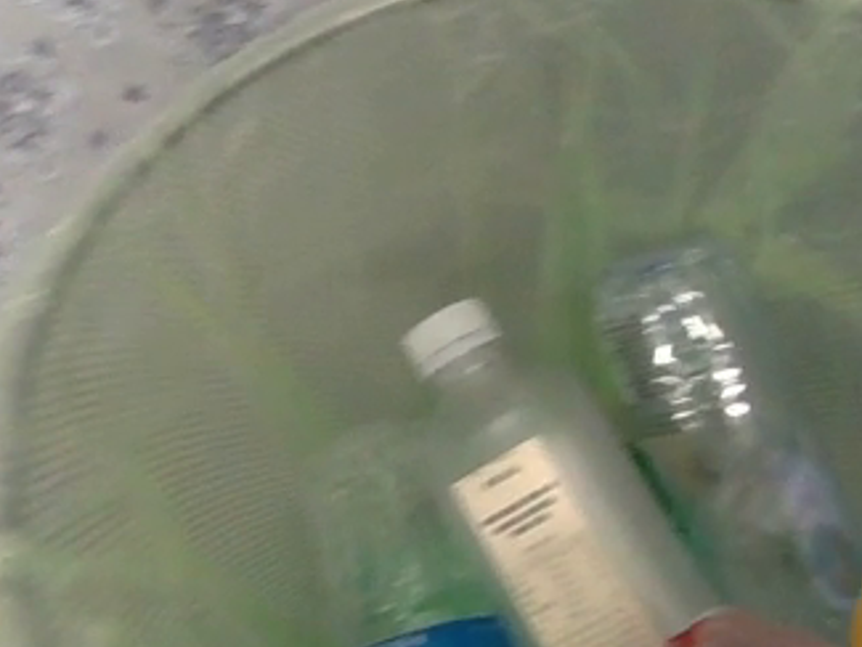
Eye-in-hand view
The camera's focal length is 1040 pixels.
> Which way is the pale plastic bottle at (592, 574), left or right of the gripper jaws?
right
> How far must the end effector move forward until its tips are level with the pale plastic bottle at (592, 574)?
about 16.5 centimetres
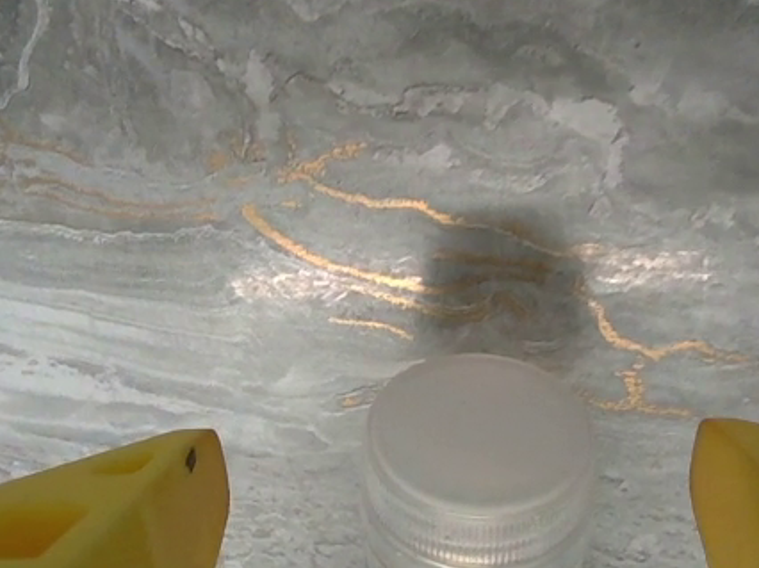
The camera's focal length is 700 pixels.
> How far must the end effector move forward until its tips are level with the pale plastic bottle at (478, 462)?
about 1.6 centimetres
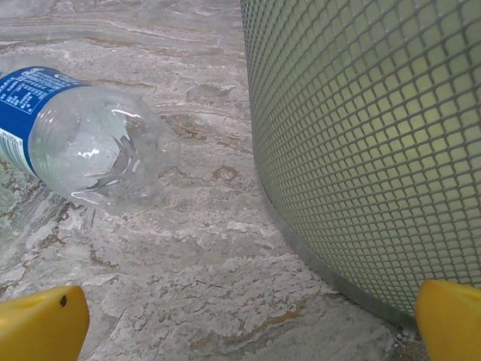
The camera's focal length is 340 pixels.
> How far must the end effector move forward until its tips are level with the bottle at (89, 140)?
about 6.6 centimetres
